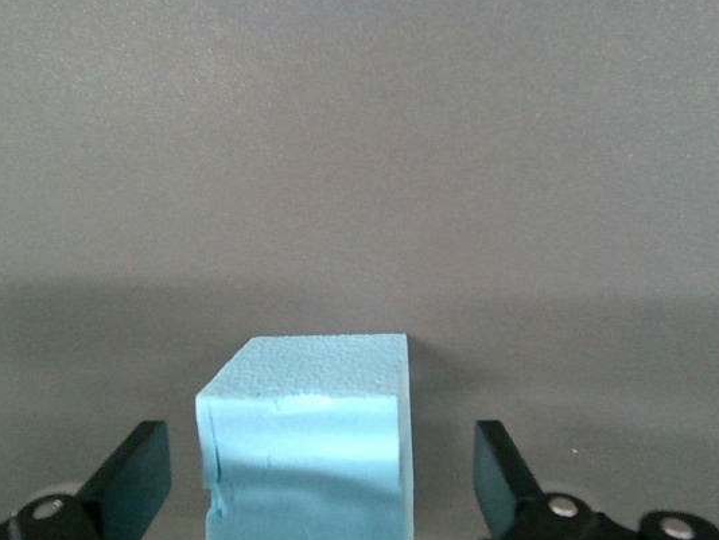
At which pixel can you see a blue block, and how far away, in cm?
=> (309, 454), 13.3 centimeters
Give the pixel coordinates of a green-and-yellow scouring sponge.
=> no green-and-yellow scouring sponge visible
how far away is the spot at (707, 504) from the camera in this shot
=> 19.5 centimeters
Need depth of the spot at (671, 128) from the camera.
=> 17.3 centimeters
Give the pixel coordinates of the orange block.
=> not in this picture
